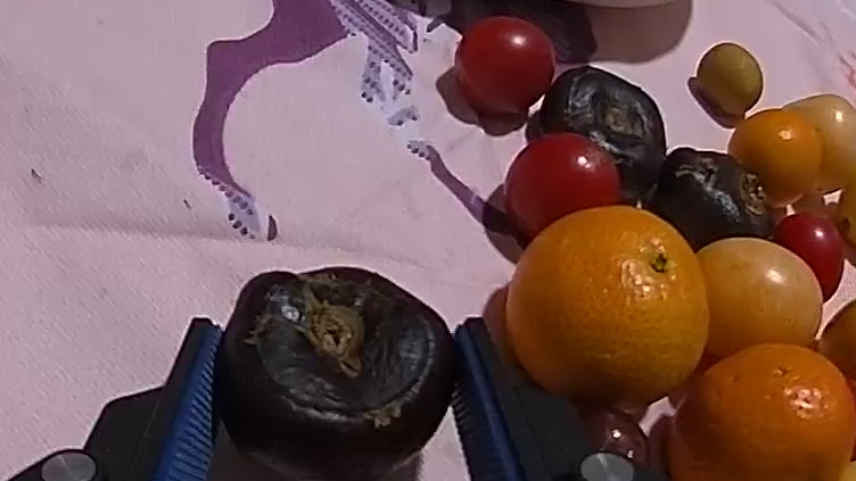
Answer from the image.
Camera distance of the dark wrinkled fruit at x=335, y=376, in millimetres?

106 millimetres.

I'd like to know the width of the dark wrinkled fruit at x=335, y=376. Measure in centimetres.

3.7 centimetres.

